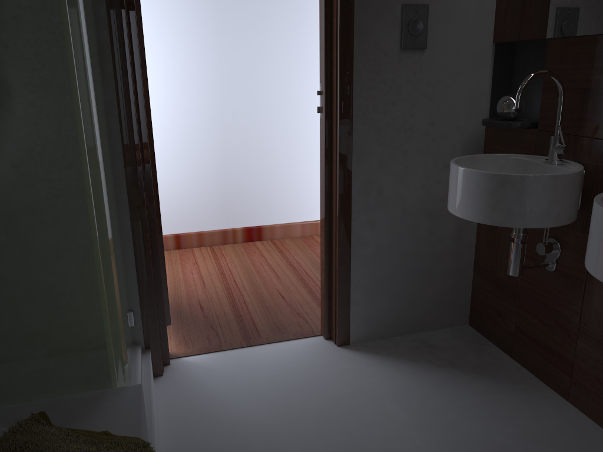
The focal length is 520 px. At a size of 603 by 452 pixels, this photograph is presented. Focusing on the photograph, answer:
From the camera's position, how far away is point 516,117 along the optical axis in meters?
2.02

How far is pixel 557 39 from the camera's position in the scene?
70.5 inches

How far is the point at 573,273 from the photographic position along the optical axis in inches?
71.7

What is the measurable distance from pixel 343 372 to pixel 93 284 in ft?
4.00

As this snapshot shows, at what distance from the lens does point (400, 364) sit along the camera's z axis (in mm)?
2168

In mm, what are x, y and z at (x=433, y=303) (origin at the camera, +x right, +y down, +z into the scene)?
(607, 358, 2399)

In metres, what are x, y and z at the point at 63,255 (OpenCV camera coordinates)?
(-0.53, 0.06, 1.15)

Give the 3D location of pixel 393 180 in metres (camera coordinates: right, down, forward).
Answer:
(0.38, -0.19, 2.17)

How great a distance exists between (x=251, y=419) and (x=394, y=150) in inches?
46.3

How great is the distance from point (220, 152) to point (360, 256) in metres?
1.64

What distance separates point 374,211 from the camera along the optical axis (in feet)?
7.16

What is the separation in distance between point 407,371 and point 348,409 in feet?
1.16

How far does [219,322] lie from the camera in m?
2.54

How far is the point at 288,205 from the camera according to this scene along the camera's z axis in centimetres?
376

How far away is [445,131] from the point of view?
217 centimetres

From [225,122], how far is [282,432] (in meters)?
2.24

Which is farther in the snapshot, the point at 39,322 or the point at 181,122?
the point at 181,122

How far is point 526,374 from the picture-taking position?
208 cm

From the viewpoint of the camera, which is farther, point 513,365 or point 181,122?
point 181,122

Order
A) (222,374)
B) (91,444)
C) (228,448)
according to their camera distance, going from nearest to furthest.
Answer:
1. (91,444)
2. (228,448)
3. (222,374)

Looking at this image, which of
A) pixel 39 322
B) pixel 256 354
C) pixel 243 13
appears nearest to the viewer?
pixel 39 322

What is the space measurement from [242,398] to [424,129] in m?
1.29

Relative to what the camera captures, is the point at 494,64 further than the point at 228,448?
Yes
